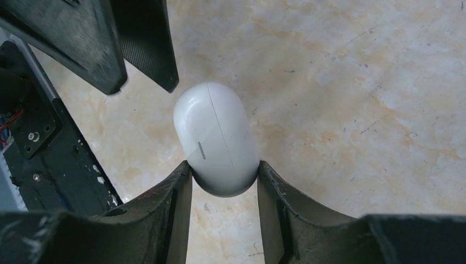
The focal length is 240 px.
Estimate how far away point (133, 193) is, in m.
0.267
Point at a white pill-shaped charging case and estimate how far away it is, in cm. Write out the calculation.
Pixel: (211, 122)
Edges: (198, 84), (235, 195)
Span in pixels = sqrt((235 - 198)**2 + (195 - 84)**2) = 117 px
True span ~ 6.3 cm
Distance = focal length * true span / span in pixels = 240 * 6.3 / 117 = 12.9 cm
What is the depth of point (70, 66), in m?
0.100
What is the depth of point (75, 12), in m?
0.093
